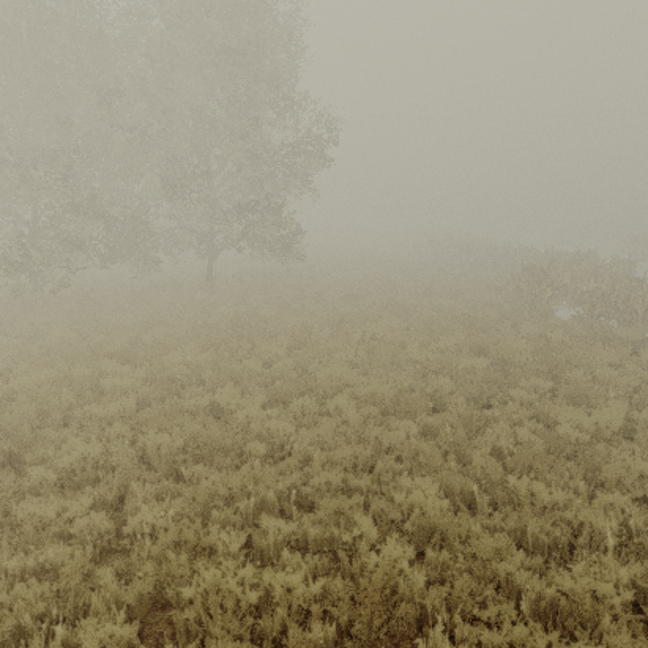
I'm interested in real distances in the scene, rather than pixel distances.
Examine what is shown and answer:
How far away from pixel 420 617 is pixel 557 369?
25.7ft

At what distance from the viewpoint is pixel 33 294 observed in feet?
65.0

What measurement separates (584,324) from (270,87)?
47.2ft

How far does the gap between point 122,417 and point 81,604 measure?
457 centimetres

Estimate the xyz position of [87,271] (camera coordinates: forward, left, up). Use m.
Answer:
(28.11, 13.61, 3.04)

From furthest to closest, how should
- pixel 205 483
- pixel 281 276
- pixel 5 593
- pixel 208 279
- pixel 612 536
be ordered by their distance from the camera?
pixel 281 276 → pixel 208 279 → pixel 205 483 → pixel 612 536 → pixel 5 593

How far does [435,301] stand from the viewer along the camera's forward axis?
62.4 ft

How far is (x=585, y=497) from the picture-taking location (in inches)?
270

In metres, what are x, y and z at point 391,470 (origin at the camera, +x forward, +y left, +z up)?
(7.39, -0.94, -2.04)

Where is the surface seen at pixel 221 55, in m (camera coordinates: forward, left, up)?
(16.99, 3.64, 9.51)

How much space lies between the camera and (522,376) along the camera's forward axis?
35.0 ft

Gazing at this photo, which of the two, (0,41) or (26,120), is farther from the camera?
(26,120)

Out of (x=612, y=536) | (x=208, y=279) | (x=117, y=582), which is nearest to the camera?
(x=117, y=582)

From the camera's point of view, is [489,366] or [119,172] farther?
[119,172]

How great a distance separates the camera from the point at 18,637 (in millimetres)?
4603

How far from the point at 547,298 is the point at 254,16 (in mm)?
15208

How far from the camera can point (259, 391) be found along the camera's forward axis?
1025 centimetres

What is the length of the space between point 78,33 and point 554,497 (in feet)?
69.7

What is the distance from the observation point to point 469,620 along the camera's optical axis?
16.9 ft

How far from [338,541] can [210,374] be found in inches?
233

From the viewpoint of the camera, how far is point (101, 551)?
5920mm

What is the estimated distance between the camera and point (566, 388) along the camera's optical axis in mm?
10149
